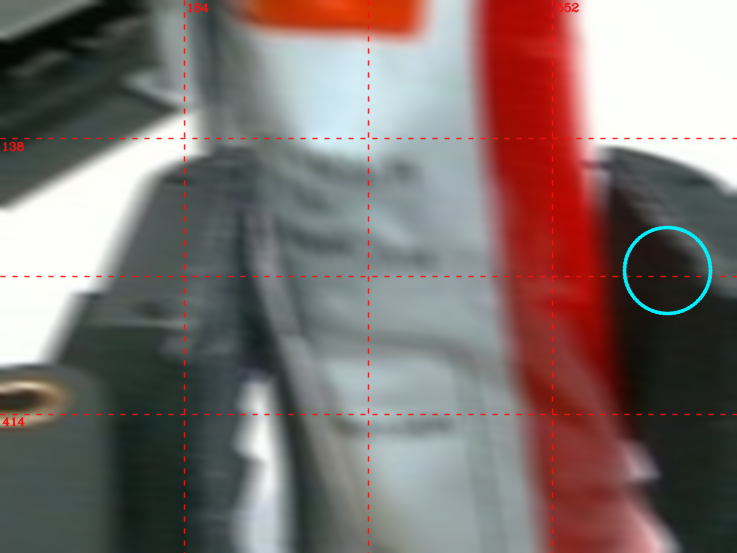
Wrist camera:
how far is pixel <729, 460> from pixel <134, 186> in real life 0.363 meters
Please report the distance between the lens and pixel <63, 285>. 0.370 meters
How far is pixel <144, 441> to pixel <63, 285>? 0.310 meters
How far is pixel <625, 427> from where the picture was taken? 0.094 meters
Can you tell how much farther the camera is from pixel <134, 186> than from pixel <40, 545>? 0.358 meters
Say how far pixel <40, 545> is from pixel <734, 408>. 0.048 meters
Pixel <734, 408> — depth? 0.075 meters
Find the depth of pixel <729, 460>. 0.077 meters
